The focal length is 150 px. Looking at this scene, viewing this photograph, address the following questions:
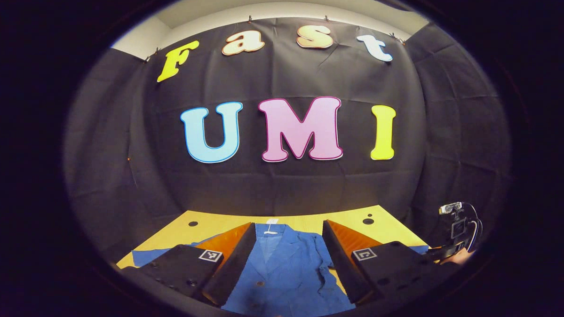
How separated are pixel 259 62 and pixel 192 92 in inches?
15.41

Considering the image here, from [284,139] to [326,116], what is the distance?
0.22 m

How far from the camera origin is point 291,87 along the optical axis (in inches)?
23.26

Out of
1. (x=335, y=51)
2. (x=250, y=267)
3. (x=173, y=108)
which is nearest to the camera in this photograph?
(x=250, y=267)

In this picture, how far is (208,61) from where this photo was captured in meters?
0.58

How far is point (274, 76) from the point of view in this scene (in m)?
0.58

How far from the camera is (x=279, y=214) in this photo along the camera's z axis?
0.75 m

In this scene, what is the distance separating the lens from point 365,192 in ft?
2.23

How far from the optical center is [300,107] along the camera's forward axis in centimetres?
61.0

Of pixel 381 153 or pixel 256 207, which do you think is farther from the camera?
pixel 256 207

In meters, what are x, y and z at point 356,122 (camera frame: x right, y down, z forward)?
(0.330, -0.181, 0.592)

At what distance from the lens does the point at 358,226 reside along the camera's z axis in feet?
1.77

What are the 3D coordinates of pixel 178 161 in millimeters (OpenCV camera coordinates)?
(-608, 18, 732)

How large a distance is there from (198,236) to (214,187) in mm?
321

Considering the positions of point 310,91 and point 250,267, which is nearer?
point 250,267

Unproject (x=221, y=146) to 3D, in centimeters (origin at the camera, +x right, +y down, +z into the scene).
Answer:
(-29.3, -6.6, 68.2)

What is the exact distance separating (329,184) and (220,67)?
2.843 ft

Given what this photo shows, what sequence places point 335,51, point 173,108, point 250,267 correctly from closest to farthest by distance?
point 250,267 < point 335,51 < point 173,108

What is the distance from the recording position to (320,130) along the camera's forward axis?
2.015ft

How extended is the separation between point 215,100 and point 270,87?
0.28 m

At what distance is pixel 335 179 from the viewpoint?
673 millimetres

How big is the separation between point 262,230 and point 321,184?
36.4 centimetres
